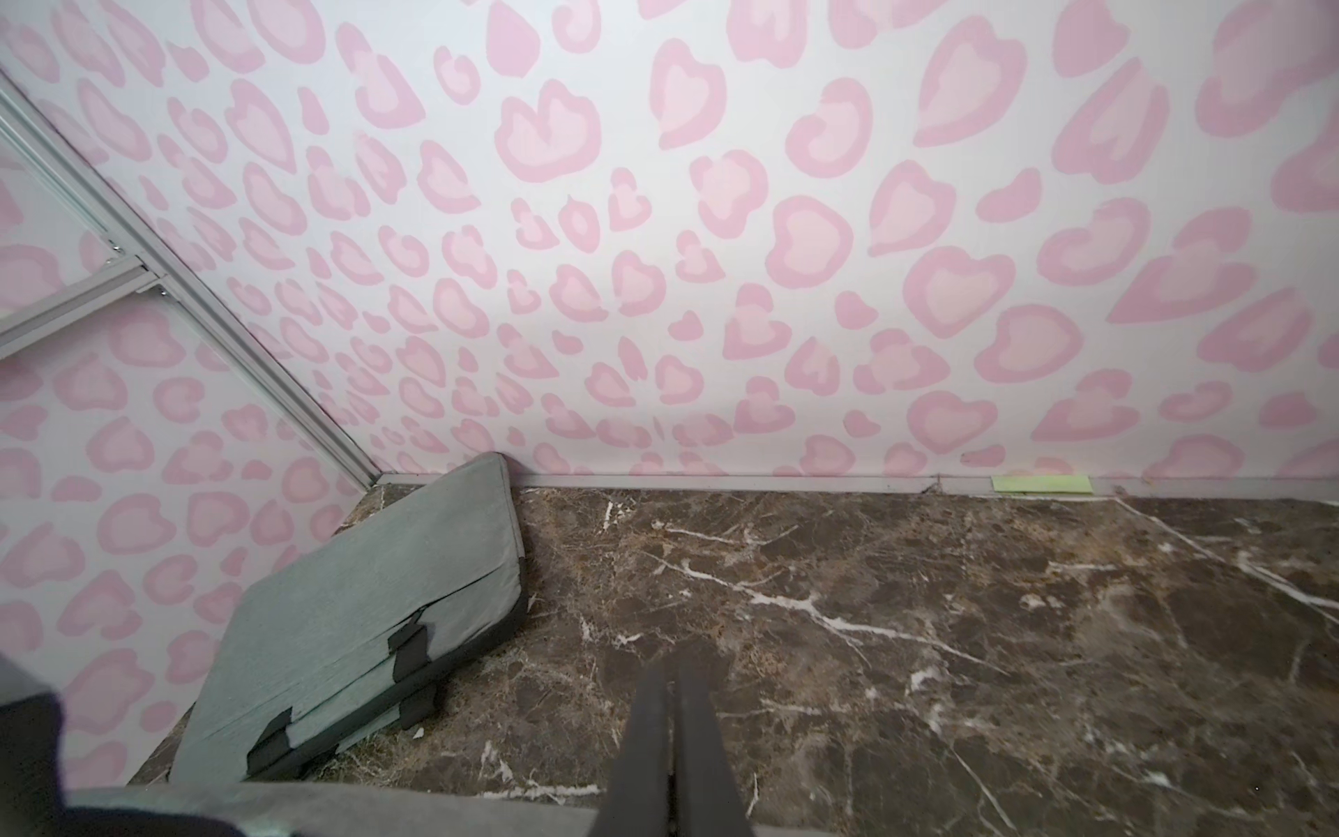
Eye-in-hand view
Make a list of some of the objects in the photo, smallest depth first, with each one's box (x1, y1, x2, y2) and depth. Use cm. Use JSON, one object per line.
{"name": "yellow-green sticky note", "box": [992, 475, 1093, 495], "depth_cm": 43.8}
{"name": "gray fabric laptop bag", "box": [169, 453, 527, 783], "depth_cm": 51.6}

